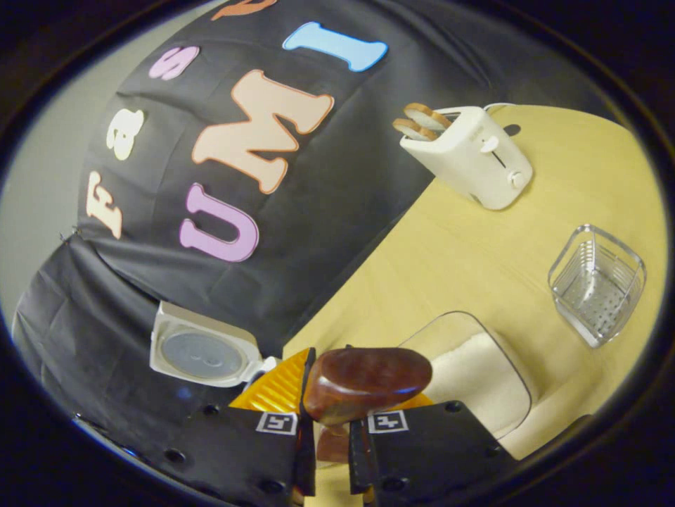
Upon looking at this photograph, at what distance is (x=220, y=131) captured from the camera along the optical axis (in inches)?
19.20

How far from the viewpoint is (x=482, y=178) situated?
0.882ft

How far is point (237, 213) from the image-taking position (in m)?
0.63

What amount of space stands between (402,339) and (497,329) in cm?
17.7

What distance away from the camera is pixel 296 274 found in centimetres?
76.2

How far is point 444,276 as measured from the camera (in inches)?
14.76

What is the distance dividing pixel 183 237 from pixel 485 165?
0.87 m

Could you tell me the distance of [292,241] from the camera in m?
0.70

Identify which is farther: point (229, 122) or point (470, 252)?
point (229, 122)

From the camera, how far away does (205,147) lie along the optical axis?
1.665 feet

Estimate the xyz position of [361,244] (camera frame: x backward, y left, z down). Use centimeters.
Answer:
(-72.8, -7.6, -3.2)

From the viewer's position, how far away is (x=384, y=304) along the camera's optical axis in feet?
1.54

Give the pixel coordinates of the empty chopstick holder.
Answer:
[597, 285]

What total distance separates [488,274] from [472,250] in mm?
69

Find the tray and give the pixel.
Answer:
[479, 370]

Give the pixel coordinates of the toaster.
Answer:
[468,155]

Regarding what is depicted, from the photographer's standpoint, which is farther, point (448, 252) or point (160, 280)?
point (160, 280)

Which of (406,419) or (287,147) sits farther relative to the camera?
(287,147)

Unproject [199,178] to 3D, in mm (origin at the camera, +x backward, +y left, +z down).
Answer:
(-563, 418, -264)

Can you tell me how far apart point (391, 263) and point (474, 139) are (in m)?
0.38
